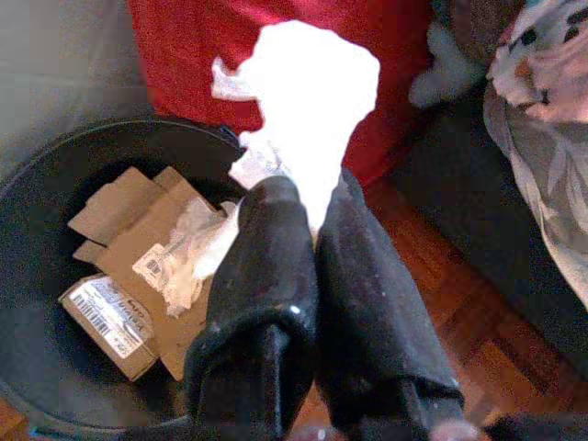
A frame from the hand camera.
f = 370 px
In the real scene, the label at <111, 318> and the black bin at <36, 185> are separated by 16.1 centimeters, point to point.
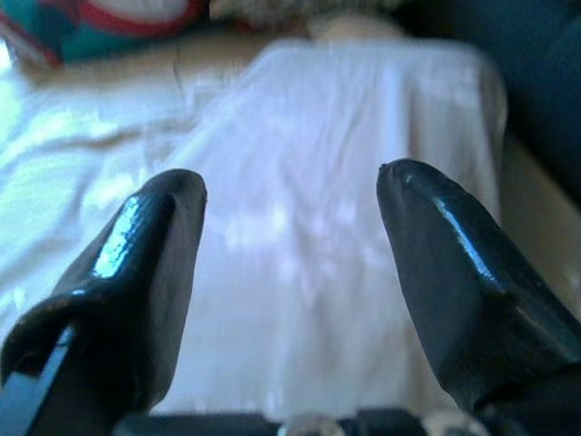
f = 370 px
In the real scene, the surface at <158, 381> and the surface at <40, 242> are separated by 51.2 centimeters, point to point.
